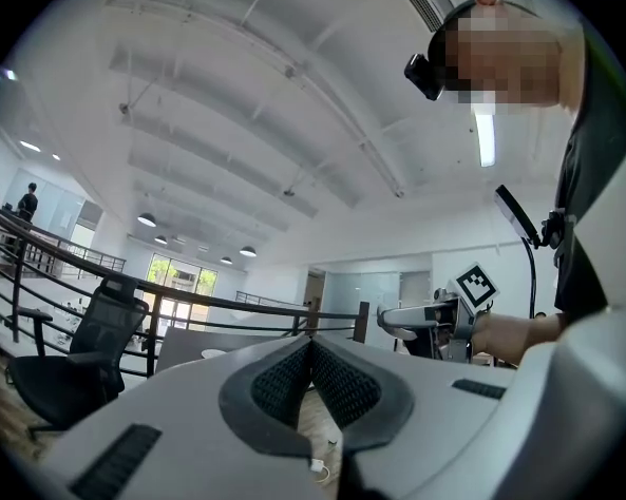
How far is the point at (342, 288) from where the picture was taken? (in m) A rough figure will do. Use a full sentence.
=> The camera is separated from the point at (342, 288) by 5.8m.
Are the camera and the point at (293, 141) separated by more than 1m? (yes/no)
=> yes
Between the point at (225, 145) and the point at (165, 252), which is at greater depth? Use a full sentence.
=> Checking the point at (225, 145) against the point at (165, 252), the farther from the camera turns out to be the point at (165, 252).
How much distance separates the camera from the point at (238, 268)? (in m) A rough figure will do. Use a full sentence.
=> From the lens, the point at (238, 268) is about 7.5m away.
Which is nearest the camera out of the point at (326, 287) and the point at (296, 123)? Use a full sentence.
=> Of the two, the point at (326, 287) and the point at (296, 123), the one nearest the camera is the point at (296, 123).
